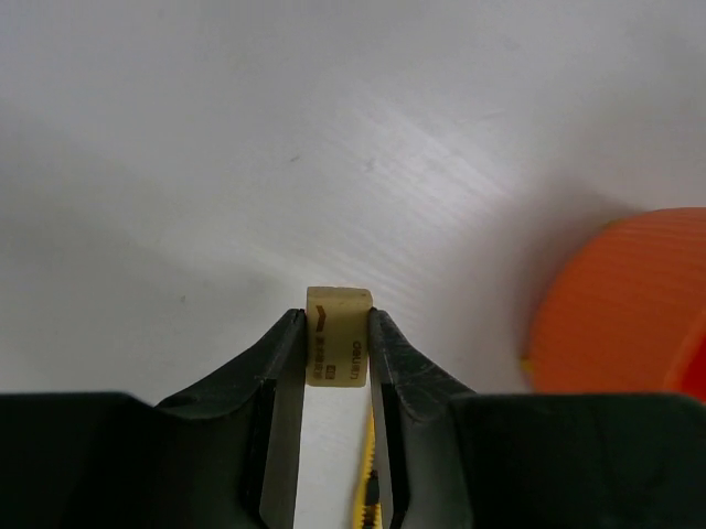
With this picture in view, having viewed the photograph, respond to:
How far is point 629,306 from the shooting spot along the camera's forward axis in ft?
0.565

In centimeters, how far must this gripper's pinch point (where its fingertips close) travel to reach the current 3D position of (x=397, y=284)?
6.1

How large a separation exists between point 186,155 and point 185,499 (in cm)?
15.0

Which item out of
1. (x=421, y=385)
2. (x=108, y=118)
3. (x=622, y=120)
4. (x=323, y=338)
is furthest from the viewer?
(x=622, y=120)

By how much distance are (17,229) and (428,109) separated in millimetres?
175

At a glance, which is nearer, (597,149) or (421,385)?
(421,385)

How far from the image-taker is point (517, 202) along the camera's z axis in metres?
0.207

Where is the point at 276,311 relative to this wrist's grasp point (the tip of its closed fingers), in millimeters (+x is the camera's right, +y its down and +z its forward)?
(-30, 2, 45)

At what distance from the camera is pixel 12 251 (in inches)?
6.64

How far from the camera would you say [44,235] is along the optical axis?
0.170 metres

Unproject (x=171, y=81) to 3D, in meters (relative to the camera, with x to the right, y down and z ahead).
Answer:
(-0.072, -0.074, 0.167)

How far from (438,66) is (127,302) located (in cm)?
16.7

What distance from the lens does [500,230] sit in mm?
208

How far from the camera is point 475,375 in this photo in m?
0.223

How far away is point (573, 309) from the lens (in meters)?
0.201

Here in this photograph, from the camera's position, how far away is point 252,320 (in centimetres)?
19.4

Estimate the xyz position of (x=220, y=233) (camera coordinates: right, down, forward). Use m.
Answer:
(-0.058, -0.016, 0.183)

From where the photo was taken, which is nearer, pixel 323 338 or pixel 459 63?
pixel 323 338

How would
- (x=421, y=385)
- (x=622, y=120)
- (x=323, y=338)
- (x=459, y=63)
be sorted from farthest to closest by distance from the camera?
(x=622, y=120)
(x=459, y=63)
(x=323, y=338)
(x=421, y=385)

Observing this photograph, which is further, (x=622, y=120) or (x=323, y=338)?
(x=622, y=120)

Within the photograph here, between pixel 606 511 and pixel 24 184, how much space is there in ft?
0.671

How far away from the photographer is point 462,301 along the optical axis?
8.36 inches

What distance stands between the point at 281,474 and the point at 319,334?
48 mm

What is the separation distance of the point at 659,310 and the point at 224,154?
18.0cm

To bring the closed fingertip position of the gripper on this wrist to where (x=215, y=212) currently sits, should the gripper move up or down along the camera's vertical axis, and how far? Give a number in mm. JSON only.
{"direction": "up", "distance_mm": 41}

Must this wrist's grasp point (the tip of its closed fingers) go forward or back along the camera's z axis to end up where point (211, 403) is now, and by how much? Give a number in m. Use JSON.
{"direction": "back", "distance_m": 0.080}

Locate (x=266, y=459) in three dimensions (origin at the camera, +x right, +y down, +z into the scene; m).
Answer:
(-0.016, 0.034, 0.079)
